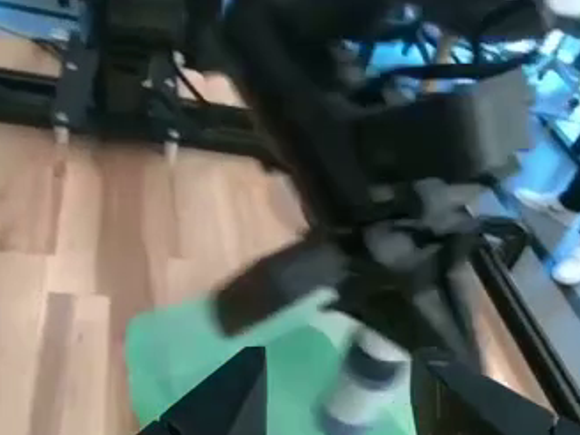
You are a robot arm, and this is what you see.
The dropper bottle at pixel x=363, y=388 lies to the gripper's right.
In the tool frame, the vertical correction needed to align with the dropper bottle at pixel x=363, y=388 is 13 centimeters down.
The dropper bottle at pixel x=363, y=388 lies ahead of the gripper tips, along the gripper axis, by 20 centimeters.
